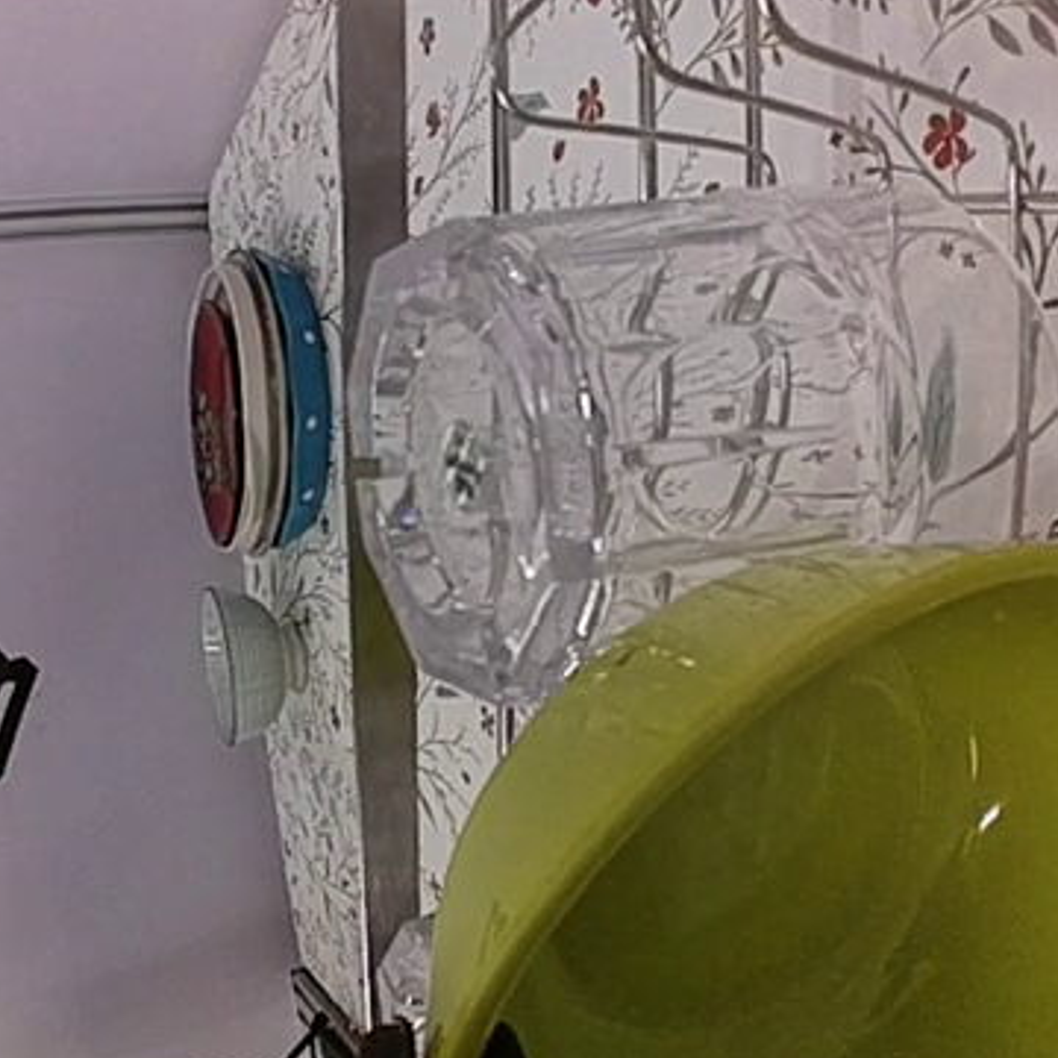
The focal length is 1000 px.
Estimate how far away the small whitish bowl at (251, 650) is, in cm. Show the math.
Real span: about 9.4 cm
Edge pixels: (239, 591), (269, 725)
Span in pixels = sqrt((269 - 239)^2 + (725 - 591)^2) = 137 px
Depth = focal length * real span / span in pixels = 1000 * 9.4 / 137 = 68.6 cm
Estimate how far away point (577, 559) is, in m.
0.11
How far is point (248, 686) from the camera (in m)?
0.66
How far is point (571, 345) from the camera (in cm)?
10.9
